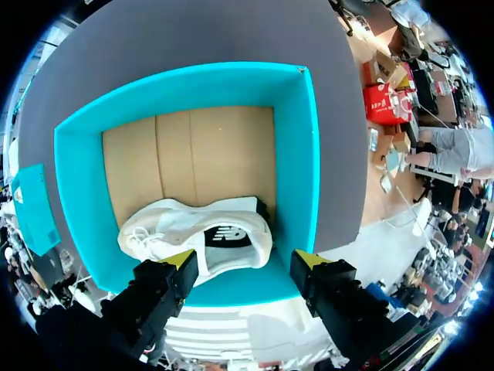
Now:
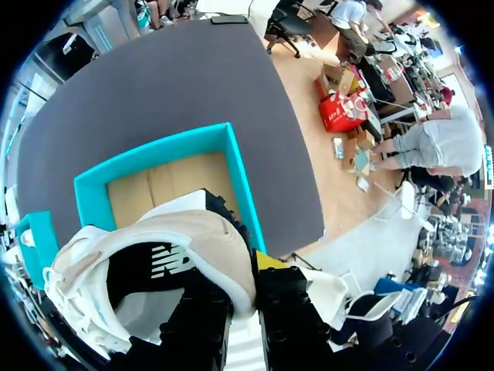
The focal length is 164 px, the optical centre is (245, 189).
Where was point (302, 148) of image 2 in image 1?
[365, 134]
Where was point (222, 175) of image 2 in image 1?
[266, 141]
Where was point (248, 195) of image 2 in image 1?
[319, 188]
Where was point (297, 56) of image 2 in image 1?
[349, 34]
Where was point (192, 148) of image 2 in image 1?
[233, 91]
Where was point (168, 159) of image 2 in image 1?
[191, 104]
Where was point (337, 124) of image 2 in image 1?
[378, 115]
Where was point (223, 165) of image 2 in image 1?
[270, 126]
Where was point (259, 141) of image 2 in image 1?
[321, 108]
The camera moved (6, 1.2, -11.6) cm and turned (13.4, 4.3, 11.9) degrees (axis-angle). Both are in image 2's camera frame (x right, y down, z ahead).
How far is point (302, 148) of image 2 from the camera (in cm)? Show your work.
Same point in image 1: (365, 134)
Lens distortion: too large to triangulate
Estimated depth ≈ 45.2 cm
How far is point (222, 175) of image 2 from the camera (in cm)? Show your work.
Same point in image 1: (266, 141)
Lens distortion: small
Corrected for the turn = (266, 141) rotated by (-13.4, -4.3, -11.9) degrees = (247, 179)
Shift in x = 247 - 222 = 25 px
Pixels from centre = 247 - 245 = 2 px
Depth = (focal length · move right - pixels from centre · move ahead) / shift = (164 · 6 - 2 · (-11.6)) / 25 = (984 - (-23.2)) / 25 = 1007.2 / 25 = 40.3 cm
